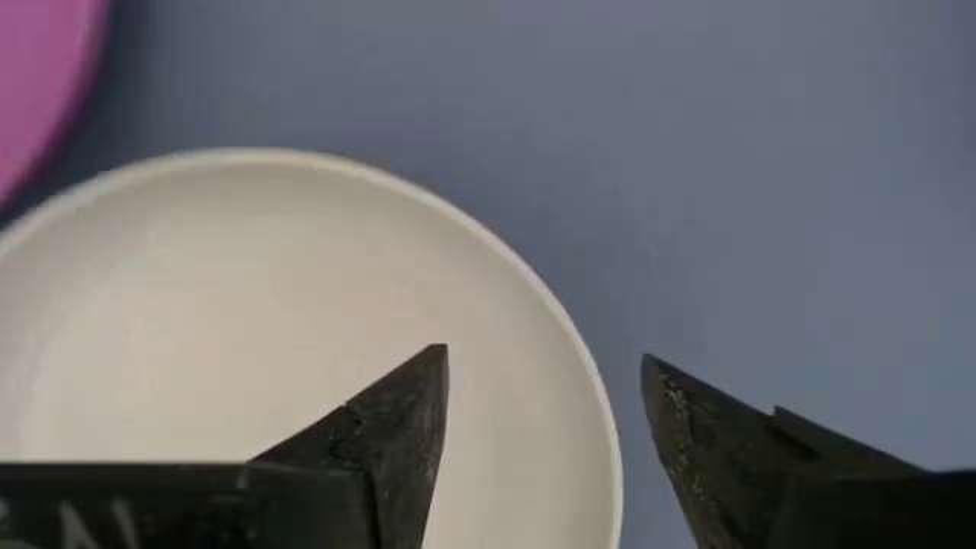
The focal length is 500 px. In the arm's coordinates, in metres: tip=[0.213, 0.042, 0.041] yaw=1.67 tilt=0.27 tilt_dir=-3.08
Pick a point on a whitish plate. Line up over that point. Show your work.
Whitish plate: pixel (235, 276)
Spot straight below the gripper: (524, 328)
Gap right in the picture ~ -0.090 m
Gap up in the picture ~ 0.014 m
Picture right, in the arm's axes = (cos(yaw), sin(yaw)) = (cos(1.67), sin(1.67)) = (-0.099, 0.995)
Picture up, in the arm's axes = (-sin(yaw), cos(yaw)) = (-0.995, -0.099)
Move = gap right * picture right + gap up * picture up = -0.090 * (-0.099, 0.995) + 0.014 * (-0.995, -0.099) = (-0.005, -0.091) m
Target = tip + move = (0.213, 0.042) + (-0.005, -0.091) = (0.208, -0.049) m
Distance to move = sqrt((-0.005)**2 + (-0.091)**2) = 0.091 m
Lined up to begin with (within 0.02 m)? 0.091 >= 0.02, so no
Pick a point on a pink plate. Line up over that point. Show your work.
Pink plate: pixel (52, 29)
Spot straight below the gripper: (524, 328)
Gap right in the picture ~ -0.138 m
Gap up in the picture ~ 0.086 m
Picture right, in the arm's axes = (cos(yaw), sin(yaw)) = (cos(1.67), sin(1.67)) = (-0.099, 0.995)
Picture up, in the arm's axes = (-sin(yaw), cos(yaw)) = (-0.995, -0.099)
Move = gap right * picture right + gap up * picture up = -0.138 * (-0.099, 0.995) + 0.086 * (-0.995, -0.099) = (-0.072, -0.146) m
Target = tip + move = (0.213, 0.042) + (-0.072, -0.146) = (0.141, -0.104) m
Distance to move = sqrt((-0.072)**2 + (-0.146)**2) = 0.163 m
Lined up to begin with (within 0.02 m)? 0.163 >= 0.02, so no
